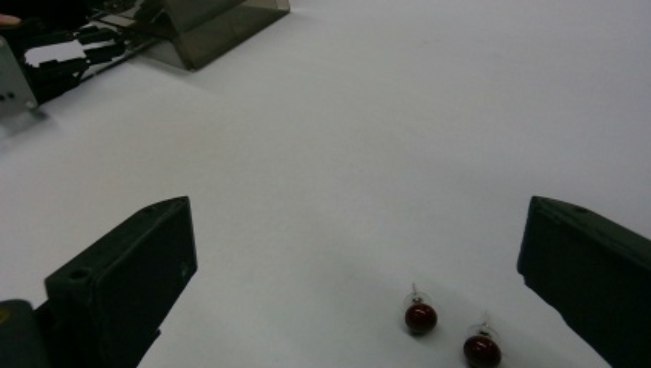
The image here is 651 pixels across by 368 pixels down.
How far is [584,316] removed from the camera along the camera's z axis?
2.74 inches

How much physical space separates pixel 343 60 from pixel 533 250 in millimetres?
233

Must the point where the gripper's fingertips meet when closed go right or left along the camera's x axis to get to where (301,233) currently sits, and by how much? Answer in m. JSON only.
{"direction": "left", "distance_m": 0.020}

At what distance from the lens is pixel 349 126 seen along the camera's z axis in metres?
0.22

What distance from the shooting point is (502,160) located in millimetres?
172

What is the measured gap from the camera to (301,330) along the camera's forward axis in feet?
0.44

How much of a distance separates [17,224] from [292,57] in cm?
23.8

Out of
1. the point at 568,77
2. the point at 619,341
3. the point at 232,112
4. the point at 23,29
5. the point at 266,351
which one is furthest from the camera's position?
the point at 23,29

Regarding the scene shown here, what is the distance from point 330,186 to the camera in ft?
0.60

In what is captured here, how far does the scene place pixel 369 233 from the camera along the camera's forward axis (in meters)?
0.16

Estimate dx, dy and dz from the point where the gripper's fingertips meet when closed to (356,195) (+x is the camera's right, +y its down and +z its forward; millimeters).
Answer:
(8, 0, 63)

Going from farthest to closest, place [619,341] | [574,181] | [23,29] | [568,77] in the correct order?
1. [23,29]
2. [568,77]
3. [574,181]
4. [619,341]

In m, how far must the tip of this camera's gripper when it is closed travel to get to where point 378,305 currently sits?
0.05

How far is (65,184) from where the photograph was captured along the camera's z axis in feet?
0.78

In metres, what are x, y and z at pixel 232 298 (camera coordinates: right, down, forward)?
(-0.041, 0.052, 0.150)

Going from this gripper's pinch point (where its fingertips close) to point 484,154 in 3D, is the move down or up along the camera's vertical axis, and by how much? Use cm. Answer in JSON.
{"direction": "up", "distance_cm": 2.2}

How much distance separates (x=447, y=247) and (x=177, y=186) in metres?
0.16

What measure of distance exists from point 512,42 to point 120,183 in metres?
0.30

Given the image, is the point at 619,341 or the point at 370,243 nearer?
the point at 619,341

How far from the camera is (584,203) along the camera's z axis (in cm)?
14.6

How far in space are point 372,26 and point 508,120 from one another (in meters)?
0.17

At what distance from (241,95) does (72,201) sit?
14.1 cm

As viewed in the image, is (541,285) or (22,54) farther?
(22,54)

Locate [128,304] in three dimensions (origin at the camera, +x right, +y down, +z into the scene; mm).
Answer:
(-39, 24, 65)

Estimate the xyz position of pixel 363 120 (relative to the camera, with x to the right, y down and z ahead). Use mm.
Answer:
(25, -41, 218)

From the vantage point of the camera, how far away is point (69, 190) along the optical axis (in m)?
0.23

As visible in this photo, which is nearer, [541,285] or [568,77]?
[541,285]
